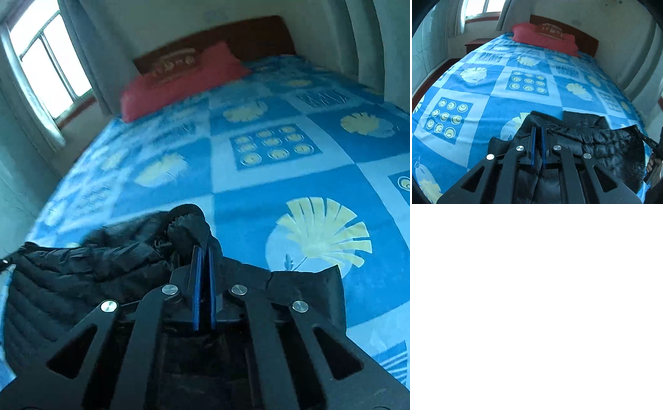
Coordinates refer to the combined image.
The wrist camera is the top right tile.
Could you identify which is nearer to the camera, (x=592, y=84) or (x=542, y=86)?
(x=542, y=86)

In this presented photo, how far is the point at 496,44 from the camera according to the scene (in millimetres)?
666

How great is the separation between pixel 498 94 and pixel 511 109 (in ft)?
0.247

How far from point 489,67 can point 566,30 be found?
4.293 feet

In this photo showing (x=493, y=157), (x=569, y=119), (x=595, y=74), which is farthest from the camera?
(x=595, y=74)

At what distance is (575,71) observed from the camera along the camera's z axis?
1.990 ft

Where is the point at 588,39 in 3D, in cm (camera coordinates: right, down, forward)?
(80.9, -106.1, 114.0)

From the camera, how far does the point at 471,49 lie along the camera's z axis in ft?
3.022

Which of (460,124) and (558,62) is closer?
(460,124)

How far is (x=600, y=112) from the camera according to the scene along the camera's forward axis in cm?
37.2

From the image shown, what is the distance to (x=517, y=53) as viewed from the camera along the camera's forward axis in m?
0.588

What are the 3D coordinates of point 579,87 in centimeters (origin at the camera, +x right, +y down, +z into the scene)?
(20.8, -8.9, 46.2)

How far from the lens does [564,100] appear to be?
0.361 m

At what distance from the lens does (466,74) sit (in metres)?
0.320

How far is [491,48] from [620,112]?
99.7 cm

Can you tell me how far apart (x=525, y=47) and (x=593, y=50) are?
1.225m

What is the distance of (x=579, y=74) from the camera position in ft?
1.938
